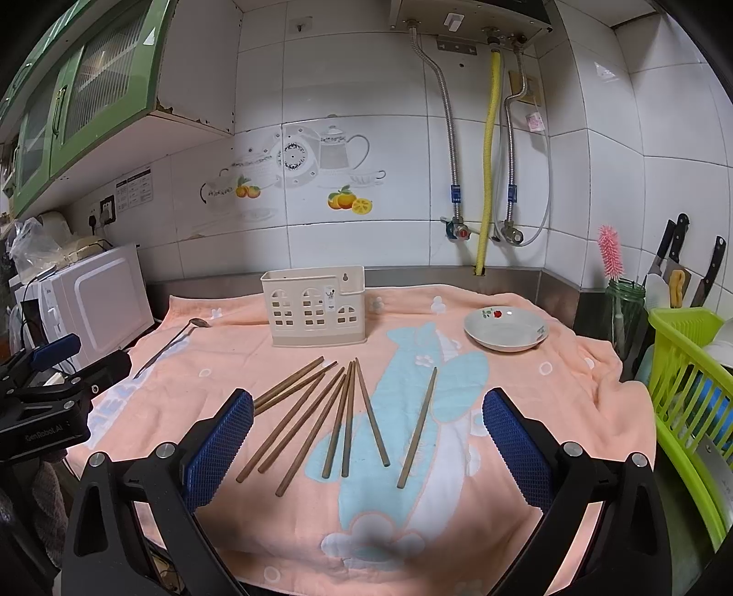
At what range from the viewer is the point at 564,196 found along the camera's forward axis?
50.1 cm

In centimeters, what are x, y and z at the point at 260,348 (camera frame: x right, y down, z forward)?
(-21.2, 7.3, 54.3)

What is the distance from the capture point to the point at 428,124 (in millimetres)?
518

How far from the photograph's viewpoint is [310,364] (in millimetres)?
483

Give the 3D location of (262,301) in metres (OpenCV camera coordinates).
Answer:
(-0.246, -0.025, 0.642)

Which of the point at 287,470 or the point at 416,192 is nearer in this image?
the point at 287,470

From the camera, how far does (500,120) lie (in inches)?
19.55

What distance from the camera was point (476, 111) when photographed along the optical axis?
1.619 ft

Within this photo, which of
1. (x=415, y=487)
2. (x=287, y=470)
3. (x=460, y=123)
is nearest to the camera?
(x=415, y=487)

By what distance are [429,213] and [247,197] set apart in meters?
0.428

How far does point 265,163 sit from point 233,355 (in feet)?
1.420

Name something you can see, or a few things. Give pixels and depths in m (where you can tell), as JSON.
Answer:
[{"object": "pink brush", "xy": [611, 254]}, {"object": "green dish rack", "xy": [691, 394]}, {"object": "white dish", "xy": [506, 328], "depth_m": 0.563}]

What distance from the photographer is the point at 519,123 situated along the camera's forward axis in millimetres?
490

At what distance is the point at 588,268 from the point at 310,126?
0.691 metres

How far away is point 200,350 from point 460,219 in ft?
2.042

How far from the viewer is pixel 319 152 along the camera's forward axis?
550 millimetres

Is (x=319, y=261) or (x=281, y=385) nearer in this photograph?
(x=281, y=385)

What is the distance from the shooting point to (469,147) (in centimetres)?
53.2
